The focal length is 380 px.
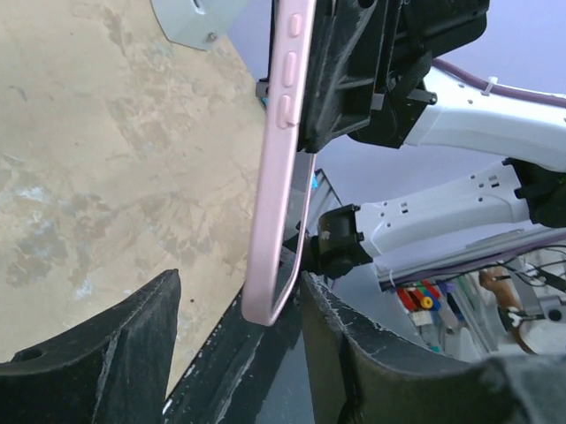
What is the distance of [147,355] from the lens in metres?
0.096

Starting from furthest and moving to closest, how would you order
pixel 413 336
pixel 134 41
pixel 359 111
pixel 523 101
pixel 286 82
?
pixel 413 336, pixel 134 41, pixel 523 101, pixel 359 111, pixel 286 82

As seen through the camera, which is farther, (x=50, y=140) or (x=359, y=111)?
(x=50, y=140)

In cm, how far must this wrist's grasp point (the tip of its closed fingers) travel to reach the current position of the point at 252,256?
1.1

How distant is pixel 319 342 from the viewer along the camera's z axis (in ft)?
0.328

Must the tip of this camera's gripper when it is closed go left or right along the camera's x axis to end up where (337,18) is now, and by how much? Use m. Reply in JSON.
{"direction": "right", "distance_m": 0.041}

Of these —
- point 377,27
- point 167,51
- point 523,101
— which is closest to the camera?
point 377,27

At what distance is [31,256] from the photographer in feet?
1.052

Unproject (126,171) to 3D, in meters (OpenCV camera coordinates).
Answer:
(-0.185, -0.047, 0.436)

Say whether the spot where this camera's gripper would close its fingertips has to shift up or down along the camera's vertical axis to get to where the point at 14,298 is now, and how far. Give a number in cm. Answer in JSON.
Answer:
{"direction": "down", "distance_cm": 4.6}

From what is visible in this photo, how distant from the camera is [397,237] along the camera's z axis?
501 millimetres

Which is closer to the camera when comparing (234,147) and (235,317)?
(235,317)

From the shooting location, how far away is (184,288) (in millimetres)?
446

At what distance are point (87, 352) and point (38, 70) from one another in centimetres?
42.9

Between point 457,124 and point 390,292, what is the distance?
64.8 centimetres

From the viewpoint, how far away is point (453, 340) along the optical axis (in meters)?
1.159

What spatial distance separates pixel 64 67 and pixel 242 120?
0.319 m

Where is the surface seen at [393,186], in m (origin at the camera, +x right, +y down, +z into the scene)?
(0.231, -0.053, 0.817)

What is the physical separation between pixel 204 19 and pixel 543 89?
56.6cm

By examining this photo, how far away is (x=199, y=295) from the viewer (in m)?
0.461

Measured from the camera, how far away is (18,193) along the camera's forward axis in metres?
0.330

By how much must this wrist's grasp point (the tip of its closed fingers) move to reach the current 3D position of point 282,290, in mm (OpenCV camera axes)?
(17, 6, 5)

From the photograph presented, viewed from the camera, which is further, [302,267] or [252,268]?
[302,267]

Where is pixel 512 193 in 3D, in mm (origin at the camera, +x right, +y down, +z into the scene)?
(251, -20, 429)

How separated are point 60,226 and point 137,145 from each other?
0.152m

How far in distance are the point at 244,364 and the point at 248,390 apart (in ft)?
0.101

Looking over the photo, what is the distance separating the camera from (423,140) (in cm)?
35.6
